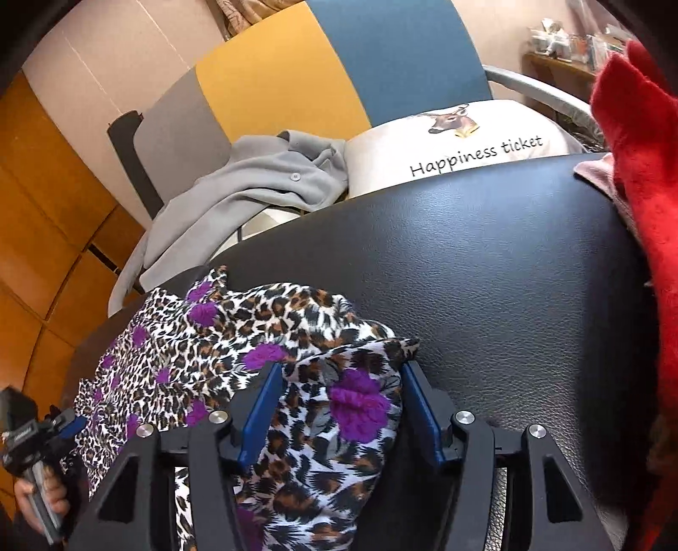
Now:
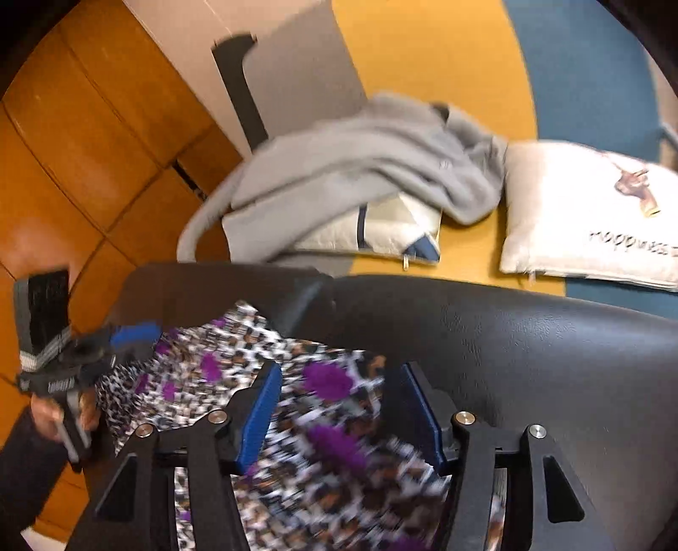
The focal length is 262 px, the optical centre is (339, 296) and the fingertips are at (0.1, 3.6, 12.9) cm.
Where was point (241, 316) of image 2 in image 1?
[153, 295]
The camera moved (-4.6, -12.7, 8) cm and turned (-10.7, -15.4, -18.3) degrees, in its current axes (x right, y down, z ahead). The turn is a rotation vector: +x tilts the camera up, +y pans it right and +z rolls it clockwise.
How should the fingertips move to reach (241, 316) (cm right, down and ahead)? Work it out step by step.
Same point in image 1: (153, 295)
Lens distortion: too large to triangulate
Estimated depth ~ 22.1 cm
Right of the camera ~ -8.7 cm
Down from the camera ~ 1.8 cm
Offset = (right, down, depth) - fingertips = (-8.7, 1.8, 22.1) - (0.1, 3.6, 12.9) = (-8.8, -1.8, 9.2) cm
Would closing now pinch that exact spot? no
